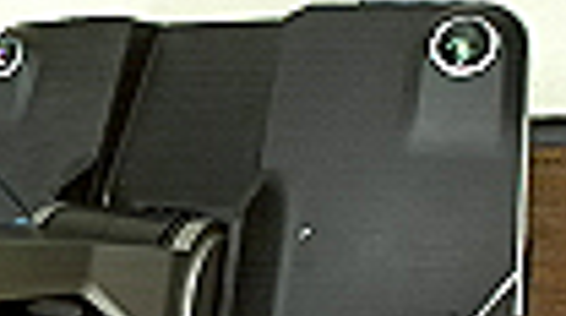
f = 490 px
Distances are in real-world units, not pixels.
**Between the spot at pixel (378, 313) and the spot at pixel (503, 111), how far is it?**
7.9 inches

**the spot at pixel (378, 313) vs the spot at pixel (285, 117), which is further away**
The spot at pixel (285, 117)

**Is the spot at pixel (111, 258) or is the spot at pixel (503, 111) the farther one from the camera?**
The spot at pixel (503, 111)

